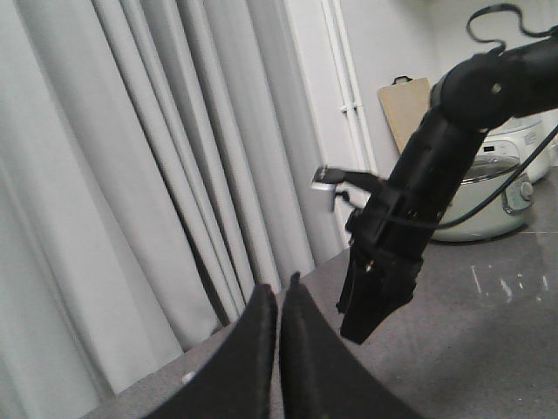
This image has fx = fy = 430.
Does the gap between the lens and the surface at (39, 106) exceed 30 cm? Write 1 for yes and 0 for no.
1
Which of these is closer to the viewer: the surface at (501, 222) or the surface at (25, 159)?
the surface at (25, 159)
I want the depth gap: how far behind the surface at (391, 201) is the surface at (299, 244)?
around 63.8 cm
Is it the case that the surface at (387, 268) lies farther from the camera than the surface at (392, 25)? Write 1 for yes and 0 for no.
0
